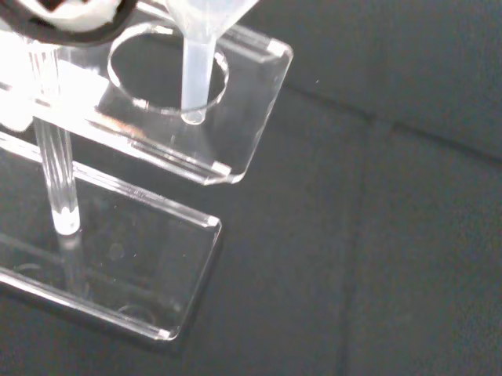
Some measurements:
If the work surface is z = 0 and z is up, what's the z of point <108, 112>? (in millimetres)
183 millimetres.
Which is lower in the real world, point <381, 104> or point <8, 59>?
Point <381, 104>.
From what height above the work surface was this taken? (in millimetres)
329 millimetres.
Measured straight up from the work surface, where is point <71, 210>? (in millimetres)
34 millimetres.
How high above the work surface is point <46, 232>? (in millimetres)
0 millimetres.
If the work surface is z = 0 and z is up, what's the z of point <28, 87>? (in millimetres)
181 millimetres.
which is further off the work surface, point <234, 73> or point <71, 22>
Point <71, 22>.
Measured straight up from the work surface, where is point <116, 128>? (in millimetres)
183 millimetres.
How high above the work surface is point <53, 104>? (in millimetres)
181 millimetres.
